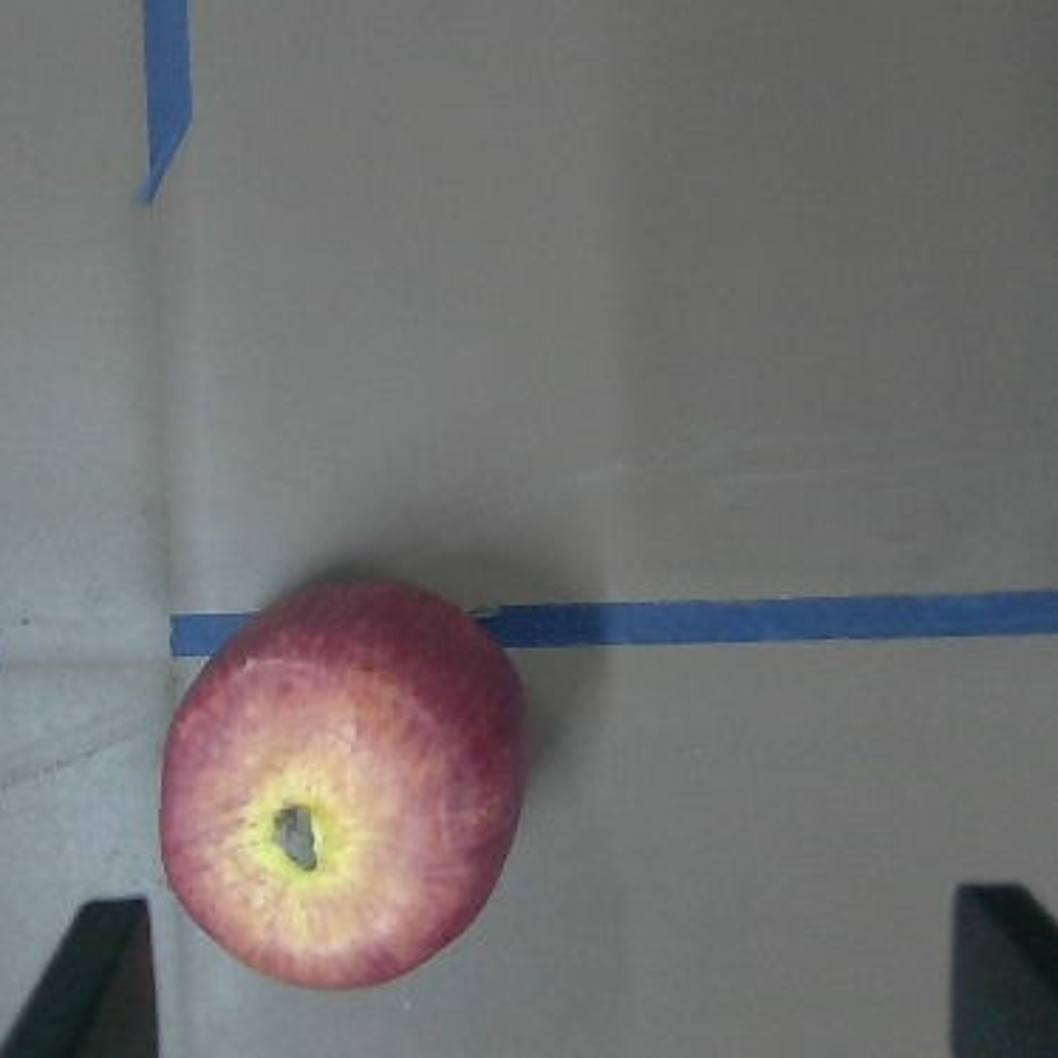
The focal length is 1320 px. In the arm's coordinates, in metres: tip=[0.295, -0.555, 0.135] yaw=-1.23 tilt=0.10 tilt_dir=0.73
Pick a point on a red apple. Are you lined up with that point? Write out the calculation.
Red apple: pixel (343, 751)
Where the gripper would land: (529, 730)
Gap right in the image: about -0.034 m
Gap up in the image: about 0.002 m
Image right, in the arm's axes = (cos(yaw), sin(yaw)) = (cos(-1.23), sin(-1.23)) = (0.334, -0.942)
Image up, in the arm's axes = (-sin(yaw), cos(yaw)) = (0.942, 0.334)
Move = gap right * image right + gap up * image up = -0.034 * (0.334, -0.942) + 0.002 * (0.942, 0.334) = (-0.009, 0.033) m
Target = tip + move = (0.295, -0.555) + (-0.009, 0.033) = (0.286, -0.522) m
Length of the move = sqrt((-0.009)^2 + 0.033^2) = 0.034 m
Lined up (within 0.02 m)? 0.034 >= 0.02, so no
